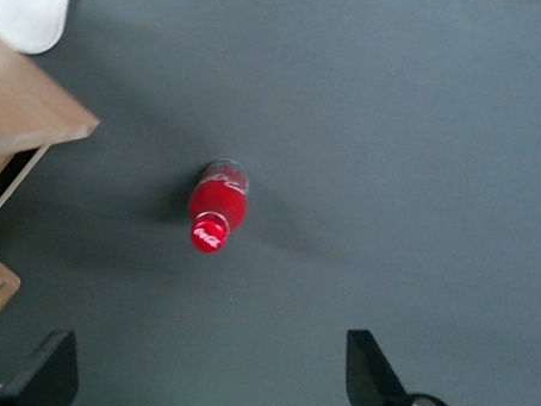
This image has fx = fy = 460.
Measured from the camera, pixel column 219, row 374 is 60.4 cm away.
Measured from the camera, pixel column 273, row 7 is 47.9 cm away.
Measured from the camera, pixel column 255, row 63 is 49.5 cm away.
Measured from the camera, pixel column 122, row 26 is 47.6 cm away.
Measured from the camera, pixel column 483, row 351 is 61.1 cm away.
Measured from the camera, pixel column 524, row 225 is 56.5 cm away.
